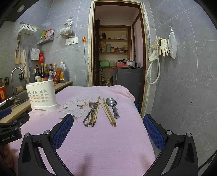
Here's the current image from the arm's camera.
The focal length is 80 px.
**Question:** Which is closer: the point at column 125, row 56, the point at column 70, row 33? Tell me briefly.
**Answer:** That would be the point at column 70, row 33.

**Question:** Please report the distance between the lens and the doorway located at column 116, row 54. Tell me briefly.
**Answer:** 2.11 m or so.

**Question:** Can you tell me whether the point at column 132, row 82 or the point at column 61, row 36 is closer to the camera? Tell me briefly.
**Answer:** The point at column 61, row 36 is closer to the camera.

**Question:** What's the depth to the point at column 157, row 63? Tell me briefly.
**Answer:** Estimated at 0.87 m.

